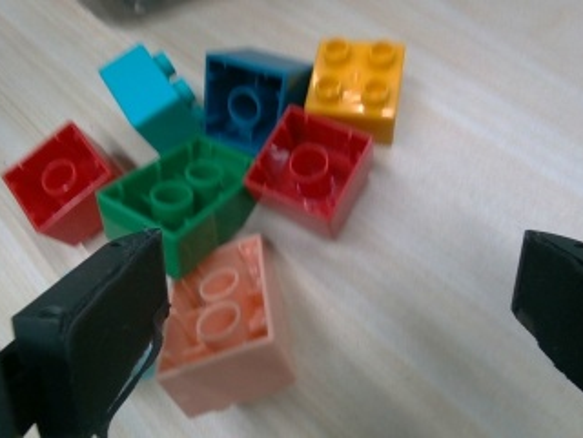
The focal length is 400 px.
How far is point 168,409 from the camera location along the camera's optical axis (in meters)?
0.13

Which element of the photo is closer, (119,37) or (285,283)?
(285,283)

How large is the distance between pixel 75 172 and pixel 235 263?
67mm

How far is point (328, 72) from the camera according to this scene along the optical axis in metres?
0.14

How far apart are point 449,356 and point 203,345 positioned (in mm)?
75

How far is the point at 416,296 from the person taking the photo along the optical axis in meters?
0.13

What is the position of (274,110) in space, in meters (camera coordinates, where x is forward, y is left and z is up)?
(0.143, 0.006, 0.039)

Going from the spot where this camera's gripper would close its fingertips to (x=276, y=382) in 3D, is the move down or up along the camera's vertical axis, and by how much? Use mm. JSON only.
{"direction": "down", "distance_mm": 38}

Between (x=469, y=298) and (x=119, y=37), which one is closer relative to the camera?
(x=469, y=298)

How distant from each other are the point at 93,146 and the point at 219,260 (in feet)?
0.21

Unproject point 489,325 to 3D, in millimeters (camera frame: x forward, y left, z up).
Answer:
(122, -62, -33)

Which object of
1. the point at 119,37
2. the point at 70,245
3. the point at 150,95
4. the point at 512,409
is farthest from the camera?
the point at 119,37

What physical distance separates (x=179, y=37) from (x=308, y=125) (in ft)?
0.31

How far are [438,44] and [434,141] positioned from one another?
0.149 ft

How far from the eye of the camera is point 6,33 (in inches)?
8.14

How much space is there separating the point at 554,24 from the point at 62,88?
0.708 ft

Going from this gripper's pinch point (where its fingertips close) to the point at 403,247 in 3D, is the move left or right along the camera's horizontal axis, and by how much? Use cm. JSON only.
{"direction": "right", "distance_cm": 2.6}

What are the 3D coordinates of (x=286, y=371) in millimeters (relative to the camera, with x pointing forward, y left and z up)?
(110, 1, -42)

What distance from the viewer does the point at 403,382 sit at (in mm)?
120

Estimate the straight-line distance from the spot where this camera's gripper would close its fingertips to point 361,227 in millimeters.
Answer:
31

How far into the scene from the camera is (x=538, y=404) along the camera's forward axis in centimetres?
11.2

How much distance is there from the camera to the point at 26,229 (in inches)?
6.46

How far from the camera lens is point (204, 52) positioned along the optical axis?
0.18 meters

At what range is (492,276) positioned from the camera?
12.7 centimetres

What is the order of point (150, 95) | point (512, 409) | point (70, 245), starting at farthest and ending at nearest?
1. point (70, 245)
2. point (150, 95)
3. point (512, 409)

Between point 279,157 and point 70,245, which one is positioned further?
point 70,245

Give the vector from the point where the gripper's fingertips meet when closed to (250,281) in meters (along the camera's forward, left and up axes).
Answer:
(0.011, 0.025, -0.011)
